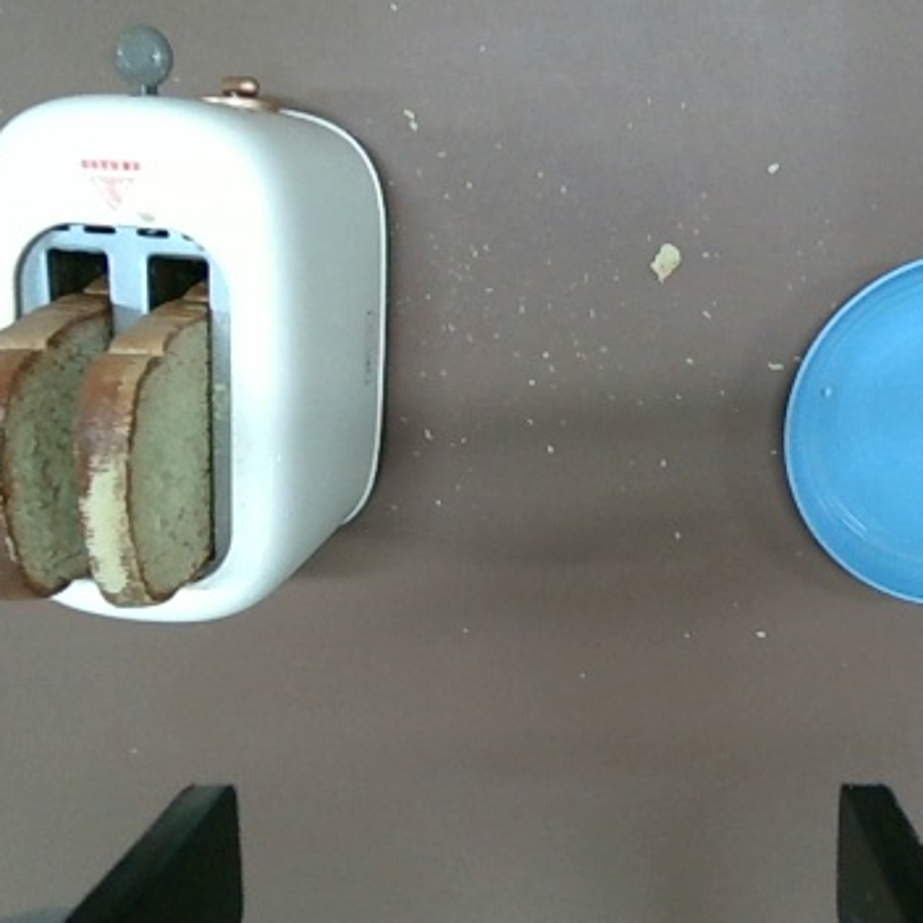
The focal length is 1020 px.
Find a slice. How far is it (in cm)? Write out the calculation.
Pixel: (11, 405)
Edges: (5, 597), (34, 310)
Span in the image = √((34 - 5)² + (597 - 310)²) = 288 px
Physical span ≈ 10.7 cm
Distance from the camera = focal length · physical span / span in the image = 1020 · 10.7 / 288 = 37.9 cm
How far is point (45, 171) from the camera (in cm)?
39.5
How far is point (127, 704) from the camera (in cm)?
62.9
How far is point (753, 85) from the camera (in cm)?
53.3
